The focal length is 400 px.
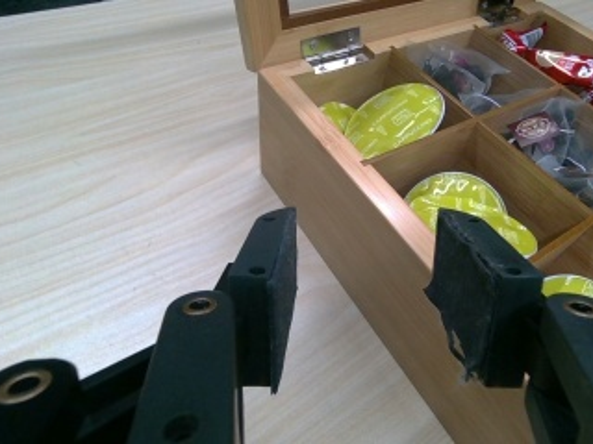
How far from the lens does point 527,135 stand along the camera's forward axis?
192 millimetres

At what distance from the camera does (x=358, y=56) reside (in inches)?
8.72

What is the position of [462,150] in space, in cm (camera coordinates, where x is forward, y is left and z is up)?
(19.7, -8.4, 3.6)

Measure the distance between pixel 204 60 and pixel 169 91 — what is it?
0.161 feet

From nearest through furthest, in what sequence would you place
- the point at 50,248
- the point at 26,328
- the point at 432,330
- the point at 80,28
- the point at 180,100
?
the point at 432,330
the point at 26,328
the point at 50,248
the point at 180,100
the point at 80,28

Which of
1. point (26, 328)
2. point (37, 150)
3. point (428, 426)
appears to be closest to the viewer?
point (428, 426)

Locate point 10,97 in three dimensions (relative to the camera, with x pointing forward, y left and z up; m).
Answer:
(0.299, 0.199, 0.088)

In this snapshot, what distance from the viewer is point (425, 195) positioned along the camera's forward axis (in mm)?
186

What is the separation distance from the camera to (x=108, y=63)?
1.082ft

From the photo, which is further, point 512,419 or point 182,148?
point 182,148

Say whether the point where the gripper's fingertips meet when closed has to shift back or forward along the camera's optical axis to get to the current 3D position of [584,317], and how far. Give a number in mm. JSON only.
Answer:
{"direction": "back", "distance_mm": 49}

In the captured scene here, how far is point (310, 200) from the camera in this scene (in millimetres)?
209

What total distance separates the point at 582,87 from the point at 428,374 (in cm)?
17.6

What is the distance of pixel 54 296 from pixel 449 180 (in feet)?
0.656

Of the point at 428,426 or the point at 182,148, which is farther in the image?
the point at 182,148

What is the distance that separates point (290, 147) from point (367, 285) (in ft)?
0.262

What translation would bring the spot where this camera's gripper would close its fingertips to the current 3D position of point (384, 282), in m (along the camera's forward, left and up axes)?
(0.059, -0.018, -0.019)

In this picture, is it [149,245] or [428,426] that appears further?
[149,245]

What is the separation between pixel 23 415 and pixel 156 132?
253mm

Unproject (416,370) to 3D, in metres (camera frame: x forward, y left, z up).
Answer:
(0.176, -0.054, -0.067)

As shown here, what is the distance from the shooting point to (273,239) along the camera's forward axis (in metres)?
0.088

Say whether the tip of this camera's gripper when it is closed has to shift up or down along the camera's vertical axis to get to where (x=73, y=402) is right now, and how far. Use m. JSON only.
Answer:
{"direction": "down", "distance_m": 0.018}

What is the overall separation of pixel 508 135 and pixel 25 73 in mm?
340

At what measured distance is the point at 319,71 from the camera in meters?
0.211

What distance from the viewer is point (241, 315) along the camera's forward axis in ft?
0.250

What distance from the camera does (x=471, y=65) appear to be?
23.6 cm

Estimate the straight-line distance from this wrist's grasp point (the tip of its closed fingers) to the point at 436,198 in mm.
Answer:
83
